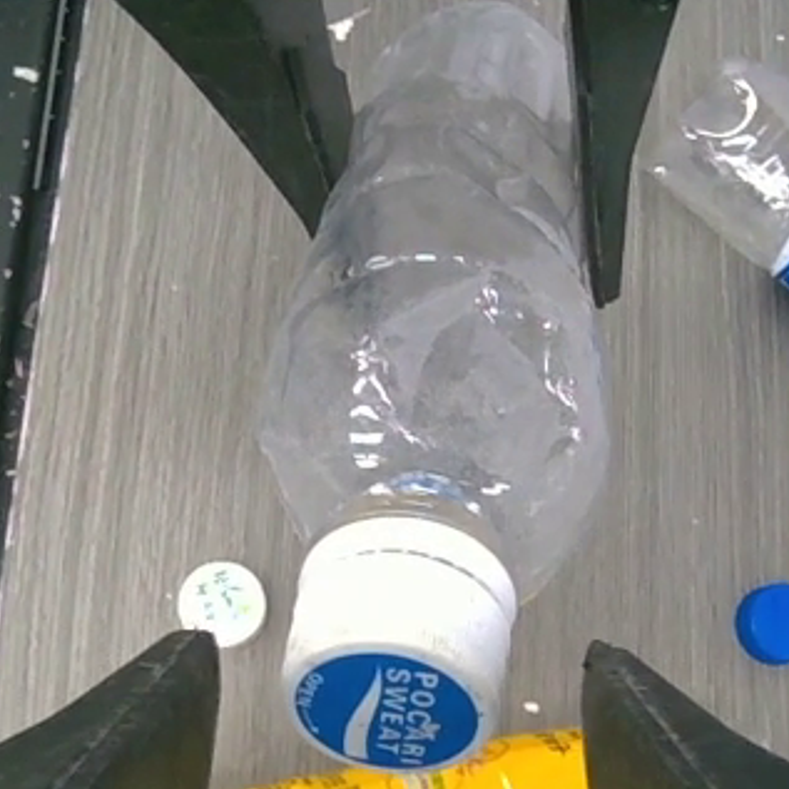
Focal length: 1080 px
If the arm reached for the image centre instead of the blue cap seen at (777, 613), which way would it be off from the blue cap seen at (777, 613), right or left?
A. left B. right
A
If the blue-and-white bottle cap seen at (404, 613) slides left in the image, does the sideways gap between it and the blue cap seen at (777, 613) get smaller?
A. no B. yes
A
